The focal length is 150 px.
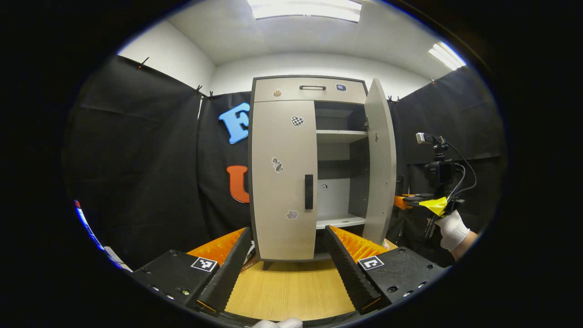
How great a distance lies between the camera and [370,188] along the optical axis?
0.524 meters

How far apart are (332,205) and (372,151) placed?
47.2cm

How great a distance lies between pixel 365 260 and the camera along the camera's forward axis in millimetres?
68

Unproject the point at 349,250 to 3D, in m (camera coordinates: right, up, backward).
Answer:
(0.048, -0.080, -0.093)

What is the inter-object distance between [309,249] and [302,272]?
237 mm

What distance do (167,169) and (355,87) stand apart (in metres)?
1.102

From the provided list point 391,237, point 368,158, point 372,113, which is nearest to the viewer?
point 372,113

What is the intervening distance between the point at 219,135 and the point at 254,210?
0.717 meters

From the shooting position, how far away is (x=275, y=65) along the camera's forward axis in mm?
1158

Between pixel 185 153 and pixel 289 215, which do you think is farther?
pixel 185 153

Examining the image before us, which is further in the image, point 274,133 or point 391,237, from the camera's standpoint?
point 391,237

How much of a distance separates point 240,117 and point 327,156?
67.8 centimetres

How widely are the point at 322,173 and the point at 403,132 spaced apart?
83.9 cm

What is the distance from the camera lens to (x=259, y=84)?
0.523 m

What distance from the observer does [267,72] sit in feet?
3.796

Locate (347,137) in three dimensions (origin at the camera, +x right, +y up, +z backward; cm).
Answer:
(25.8, 14.5, -61.1)

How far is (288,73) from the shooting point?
1155mm

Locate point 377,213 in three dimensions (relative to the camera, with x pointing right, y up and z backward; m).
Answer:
(0.309, -0.196, -0.421)

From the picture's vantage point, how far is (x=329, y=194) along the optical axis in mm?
813

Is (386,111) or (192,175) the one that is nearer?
(386,111)

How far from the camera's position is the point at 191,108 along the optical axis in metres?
0.763

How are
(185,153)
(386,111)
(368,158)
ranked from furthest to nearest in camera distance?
(185,153), (368,158), (386,111)

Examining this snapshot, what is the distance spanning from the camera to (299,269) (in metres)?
0.610
